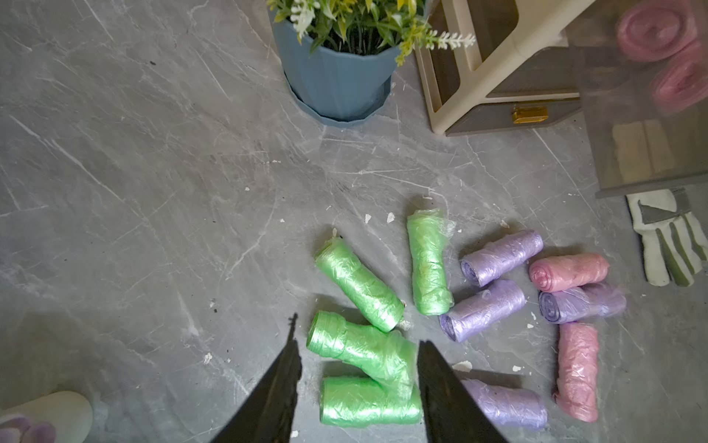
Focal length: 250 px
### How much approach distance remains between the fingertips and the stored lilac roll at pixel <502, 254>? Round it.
18 cm ahead.

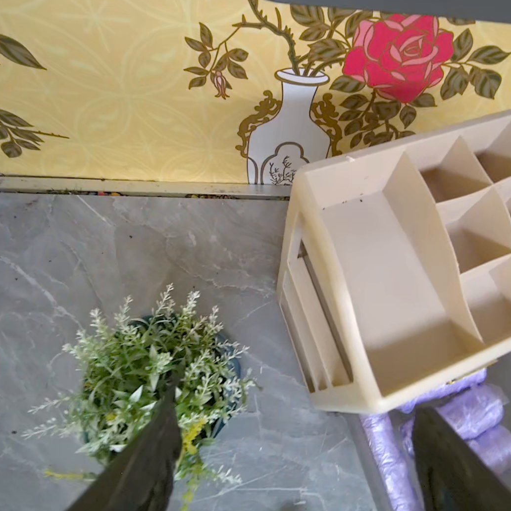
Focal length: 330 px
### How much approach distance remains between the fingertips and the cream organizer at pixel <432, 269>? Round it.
16 cm ahead.

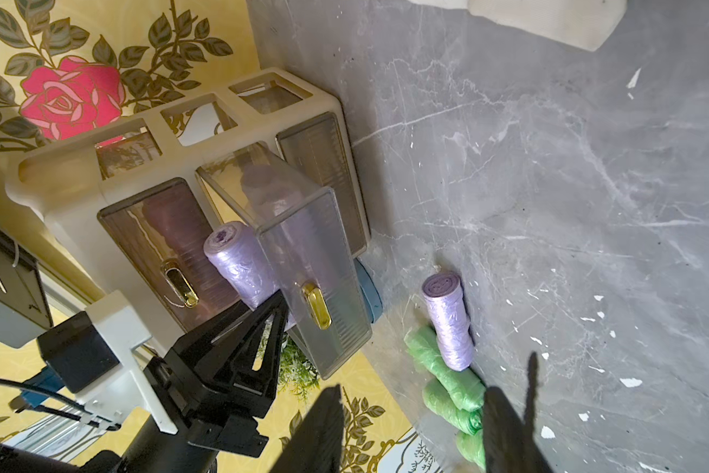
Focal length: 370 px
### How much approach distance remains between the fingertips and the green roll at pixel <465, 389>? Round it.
22 cm ahead.

